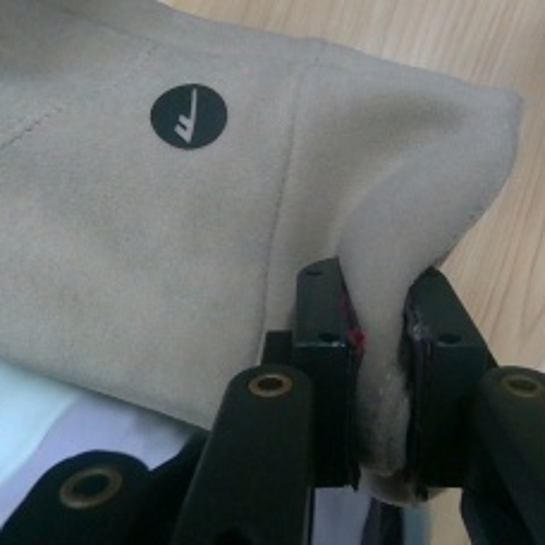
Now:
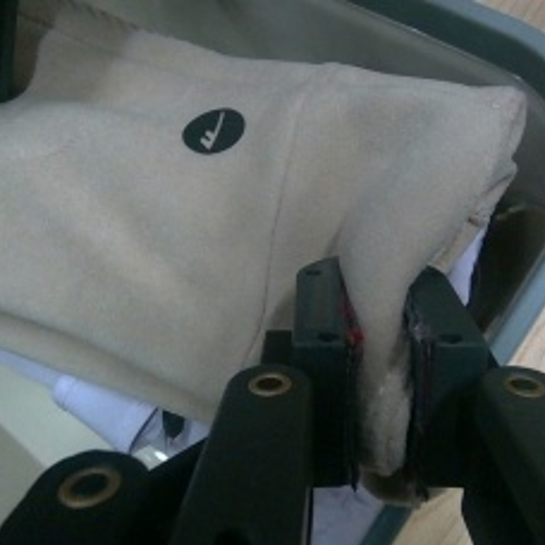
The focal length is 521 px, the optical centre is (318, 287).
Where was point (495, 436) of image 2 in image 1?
on the gripper
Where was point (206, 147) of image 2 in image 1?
moved
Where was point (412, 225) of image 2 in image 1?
moved
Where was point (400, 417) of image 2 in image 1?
moved
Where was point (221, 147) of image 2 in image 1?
moved
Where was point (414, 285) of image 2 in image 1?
on the gripper
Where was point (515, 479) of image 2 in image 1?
on the gripper
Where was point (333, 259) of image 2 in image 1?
moved
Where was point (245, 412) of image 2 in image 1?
on the gripper
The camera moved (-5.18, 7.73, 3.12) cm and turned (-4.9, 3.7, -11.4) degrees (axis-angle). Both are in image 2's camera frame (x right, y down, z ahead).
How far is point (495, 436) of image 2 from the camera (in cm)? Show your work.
Match in image 1: it moves with the camera, so can't triangulate
Depth by eye: about 6.6 cm
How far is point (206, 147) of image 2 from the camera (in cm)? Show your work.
Match in image 1: it moved, so can't triangulate
Depth by eye: about 12.7 cm
